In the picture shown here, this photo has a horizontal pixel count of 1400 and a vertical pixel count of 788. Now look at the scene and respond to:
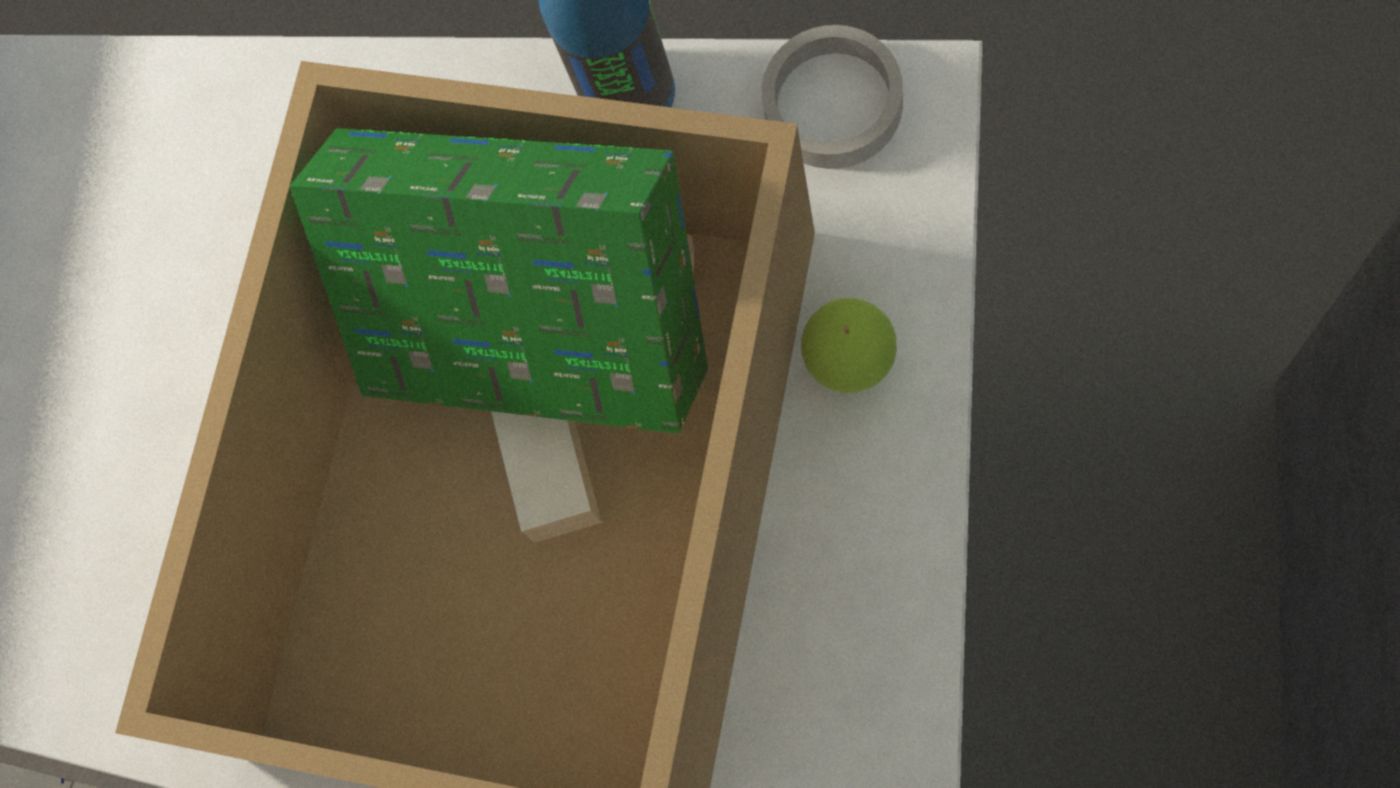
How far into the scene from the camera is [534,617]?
1062 mm

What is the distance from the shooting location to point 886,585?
1043 mm

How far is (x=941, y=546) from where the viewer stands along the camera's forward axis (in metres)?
1.045

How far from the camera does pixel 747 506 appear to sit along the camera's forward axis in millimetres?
993

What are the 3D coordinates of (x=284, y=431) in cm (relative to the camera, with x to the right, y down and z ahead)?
(-25.3, 2.3, 102.6)

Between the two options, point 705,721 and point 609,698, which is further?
point 609,698

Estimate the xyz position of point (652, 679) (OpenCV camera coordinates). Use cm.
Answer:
(-2.9, 17.7, 104.2)

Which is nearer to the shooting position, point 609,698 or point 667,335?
point 667,335

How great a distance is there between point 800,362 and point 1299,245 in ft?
3.428

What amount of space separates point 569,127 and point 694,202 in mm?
113

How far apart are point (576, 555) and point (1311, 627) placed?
0.910m

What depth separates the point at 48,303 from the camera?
1.169 meters

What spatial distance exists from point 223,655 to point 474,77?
1.428 ft

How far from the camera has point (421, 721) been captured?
1053 mm

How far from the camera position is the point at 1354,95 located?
6.424 ft

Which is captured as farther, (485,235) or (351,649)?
(351,649)

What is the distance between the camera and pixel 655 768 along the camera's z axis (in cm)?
86.2
